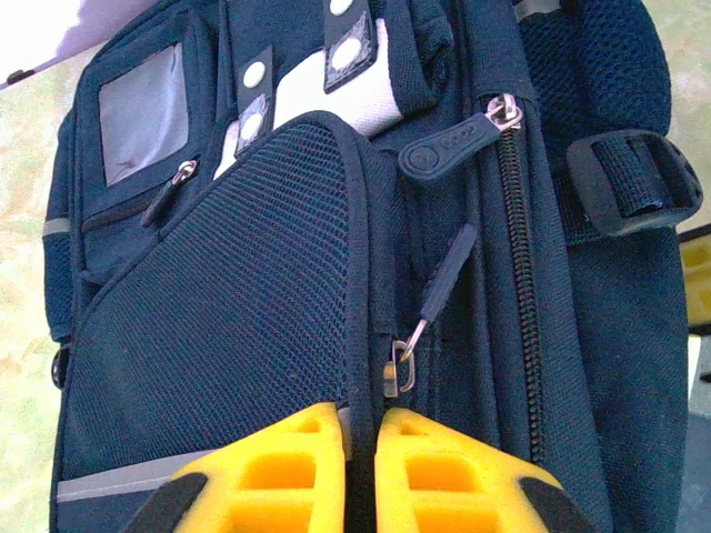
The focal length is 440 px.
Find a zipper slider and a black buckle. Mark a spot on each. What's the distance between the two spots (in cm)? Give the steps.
Zipper slider: at (428, 158), depth ≈ 12.4 cm
Black buckle: at (589, 177), depth ≈ 13.9 cm
Gap in the image plane ≈ 5.4 cm
Depth gap = 13.9 − 12.4 = 1.5 cm
Total distance = √(gap in the image plane² + depth gap²) = √(5.4² + 1.5²) = 5.6 cm
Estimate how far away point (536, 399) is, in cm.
11.2
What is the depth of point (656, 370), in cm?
13.9
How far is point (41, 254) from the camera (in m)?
0.345
